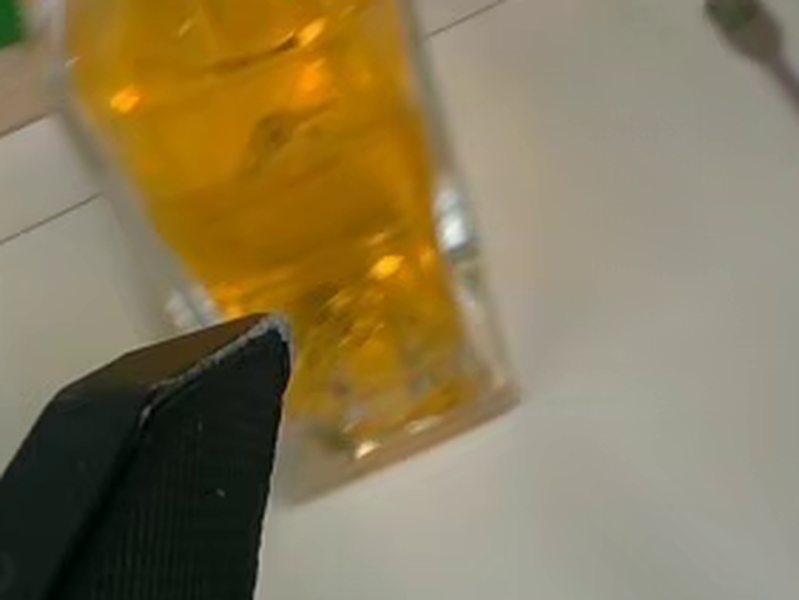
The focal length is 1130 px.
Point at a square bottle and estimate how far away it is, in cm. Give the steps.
Pixel: (268, 160)
Edge pixels: (68, 126), (414, 21)
Size in the image = √((414 − 68)² + (126 − 21)²) = 362 px
Real size ≈ 5.5 cm
Depth = focal length × real size / size in the image = 1130 × 5.5 / 362 = 17.2 cm
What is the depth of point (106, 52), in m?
0.169
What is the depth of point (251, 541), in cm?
9.1
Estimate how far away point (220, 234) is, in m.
0.178
